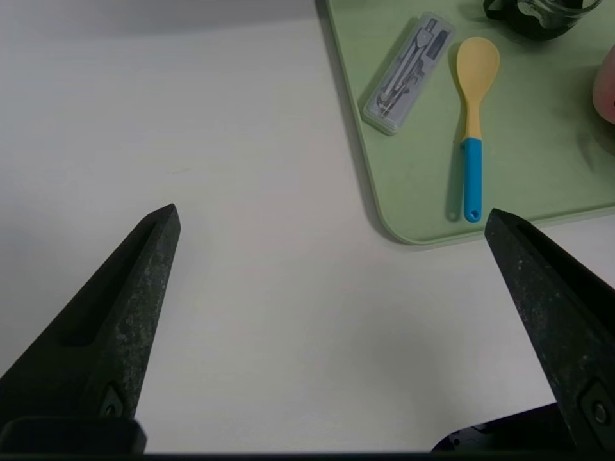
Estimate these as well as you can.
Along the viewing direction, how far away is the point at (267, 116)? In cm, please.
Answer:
34 centimetres.
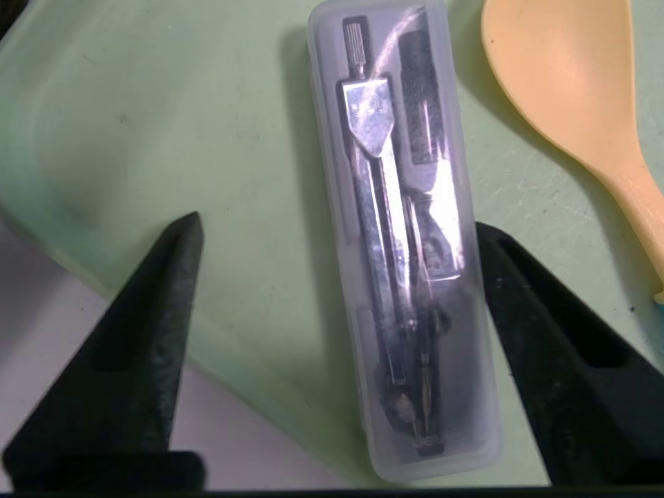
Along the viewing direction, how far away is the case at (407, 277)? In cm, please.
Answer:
11 centimetres.
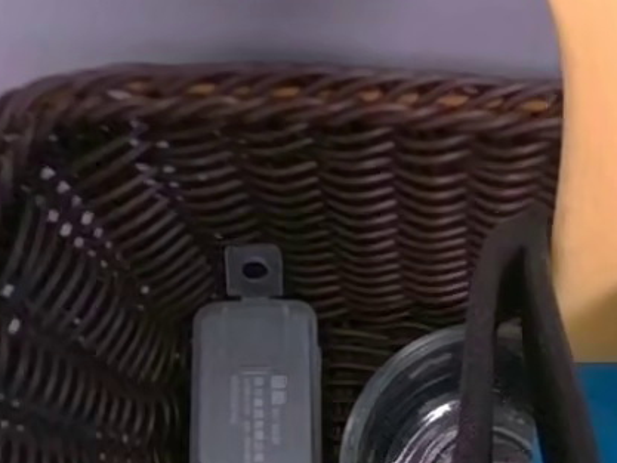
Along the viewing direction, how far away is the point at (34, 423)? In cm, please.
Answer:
25 centimetres.
